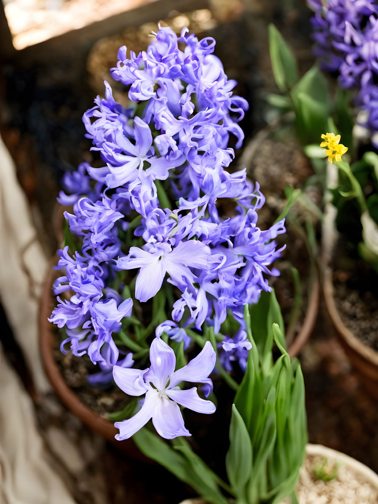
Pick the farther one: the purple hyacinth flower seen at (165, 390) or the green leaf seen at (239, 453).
green leaf

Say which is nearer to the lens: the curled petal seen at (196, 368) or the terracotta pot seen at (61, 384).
curled petal

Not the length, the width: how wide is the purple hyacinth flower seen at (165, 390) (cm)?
5.0

